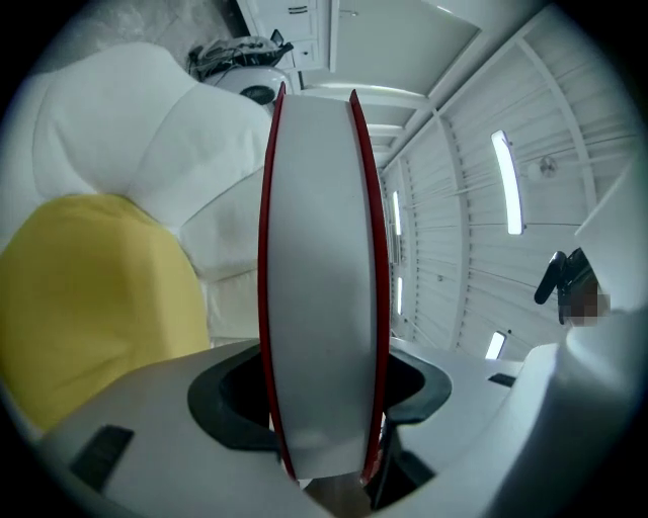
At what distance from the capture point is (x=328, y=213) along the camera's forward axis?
72 mm

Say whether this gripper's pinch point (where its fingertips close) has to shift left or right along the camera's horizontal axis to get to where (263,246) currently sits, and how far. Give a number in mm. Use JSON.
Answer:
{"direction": "left", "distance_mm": 38}

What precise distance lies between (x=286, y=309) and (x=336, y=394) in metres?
0.056

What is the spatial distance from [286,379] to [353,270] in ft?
0.224

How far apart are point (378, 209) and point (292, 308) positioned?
6.6 centimetres

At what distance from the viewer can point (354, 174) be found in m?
0.075

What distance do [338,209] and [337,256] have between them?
0.91 inches

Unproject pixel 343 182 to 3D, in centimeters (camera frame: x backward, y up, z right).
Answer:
(-7.4, 4.2, 1.1)

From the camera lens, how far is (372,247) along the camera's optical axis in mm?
74

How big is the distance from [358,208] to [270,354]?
88 millimetres

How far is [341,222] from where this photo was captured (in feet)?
0.237

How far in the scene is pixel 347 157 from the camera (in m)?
0.076

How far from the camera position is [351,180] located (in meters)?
0.075

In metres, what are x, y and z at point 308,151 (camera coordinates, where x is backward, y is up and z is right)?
(-0.075, 0.062, -0.008)

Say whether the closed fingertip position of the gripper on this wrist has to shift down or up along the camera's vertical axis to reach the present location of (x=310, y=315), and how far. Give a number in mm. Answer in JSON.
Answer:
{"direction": "up", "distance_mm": 28}

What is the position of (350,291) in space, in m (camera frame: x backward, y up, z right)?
(-0.071, -0.014, 0.013)

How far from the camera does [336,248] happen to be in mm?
71

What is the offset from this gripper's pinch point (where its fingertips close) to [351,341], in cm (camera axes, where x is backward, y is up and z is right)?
(4.0, 1.4, 0.6)

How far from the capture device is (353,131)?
78 millimetres

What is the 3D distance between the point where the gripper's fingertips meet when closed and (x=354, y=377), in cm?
4.2

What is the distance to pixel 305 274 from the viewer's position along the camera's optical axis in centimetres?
7.1
